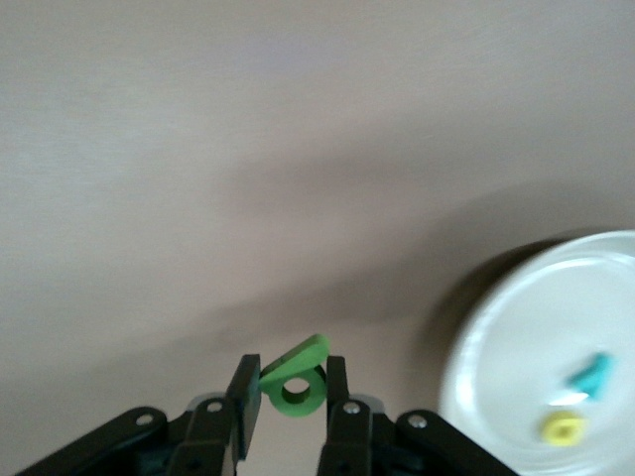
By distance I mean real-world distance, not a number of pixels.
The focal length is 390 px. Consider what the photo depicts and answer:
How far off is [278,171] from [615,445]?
30.8cm

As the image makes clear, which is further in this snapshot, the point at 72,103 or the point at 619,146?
the point at 619,146

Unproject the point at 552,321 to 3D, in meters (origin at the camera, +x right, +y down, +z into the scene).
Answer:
(0.152, 0.054, 0.249)

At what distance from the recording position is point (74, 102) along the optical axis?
7.68 inches

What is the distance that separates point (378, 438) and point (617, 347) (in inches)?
9.48

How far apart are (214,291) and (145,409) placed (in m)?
0.113

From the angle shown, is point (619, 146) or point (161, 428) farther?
point (619, 146)

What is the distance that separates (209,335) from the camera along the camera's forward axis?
0.758ft

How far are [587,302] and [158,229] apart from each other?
0.272 meters

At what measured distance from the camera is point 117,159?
20.4 centimetres

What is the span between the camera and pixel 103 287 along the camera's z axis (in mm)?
218

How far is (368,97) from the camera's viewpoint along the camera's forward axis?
211 mm

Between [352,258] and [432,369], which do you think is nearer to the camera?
[352,258]

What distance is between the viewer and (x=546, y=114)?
0.734 feet

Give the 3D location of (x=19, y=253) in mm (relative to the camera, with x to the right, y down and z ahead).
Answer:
(-165, 8, 209)

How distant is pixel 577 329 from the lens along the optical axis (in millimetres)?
253

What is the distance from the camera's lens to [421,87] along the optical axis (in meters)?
0.213

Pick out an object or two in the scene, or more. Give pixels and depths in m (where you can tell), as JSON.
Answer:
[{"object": "green letter", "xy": [298, 392]}, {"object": "yellow letter", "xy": [564, 427], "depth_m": 0.266}]
